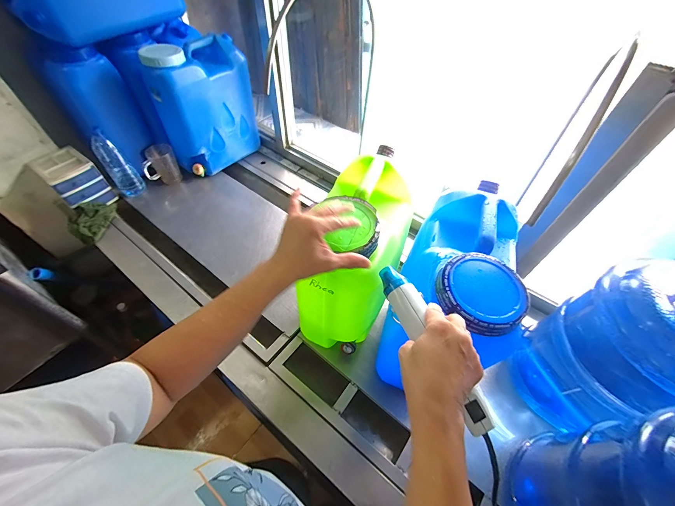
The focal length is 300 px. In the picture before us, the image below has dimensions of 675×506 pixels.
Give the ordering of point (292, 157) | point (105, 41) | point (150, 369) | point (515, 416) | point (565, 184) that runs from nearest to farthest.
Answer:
point (150, 369), point (565, 184), point (515, 416), point (105, 41), point (292, 157)

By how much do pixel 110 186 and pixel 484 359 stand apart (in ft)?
4.452

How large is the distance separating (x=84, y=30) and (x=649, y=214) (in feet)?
5.343

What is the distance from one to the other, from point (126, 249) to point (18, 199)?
1.418 feet

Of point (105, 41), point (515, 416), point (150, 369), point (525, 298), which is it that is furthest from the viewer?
point (105, 41)

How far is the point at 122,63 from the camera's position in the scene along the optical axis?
937 millimetres

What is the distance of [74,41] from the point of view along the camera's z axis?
850 millimetres

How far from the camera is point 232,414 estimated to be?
129.0cm

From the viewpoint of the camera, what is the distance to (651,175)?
0.772m

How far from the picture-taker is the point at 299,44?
1360mm

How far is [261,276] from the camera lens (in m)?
0.381

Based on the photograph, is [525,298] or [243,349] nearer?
[525,298]

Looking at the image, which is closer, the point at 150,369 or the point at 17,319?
the point at 150,369

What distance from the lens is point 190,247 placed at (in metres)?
1.014

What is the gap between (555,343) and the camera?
0.607 m

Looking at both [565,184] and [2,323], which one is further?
[2,323]

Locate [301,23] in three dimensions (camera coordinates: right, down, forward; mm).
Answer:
(-155, -985, 1268)

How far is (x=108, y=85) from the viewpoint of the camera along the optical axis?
0.946 metres

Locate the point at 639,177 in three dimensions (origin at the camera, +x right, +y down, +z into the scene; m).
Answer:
(0.813, -0.204, 0.796)

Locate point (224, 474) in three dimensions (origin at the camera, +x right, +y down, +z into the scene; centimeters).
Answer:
(-10.2, 20.0, 26.6)

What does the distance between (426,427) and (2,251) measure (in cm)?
131.9

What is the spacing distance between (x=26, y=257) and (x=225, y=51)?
1115 millimetres
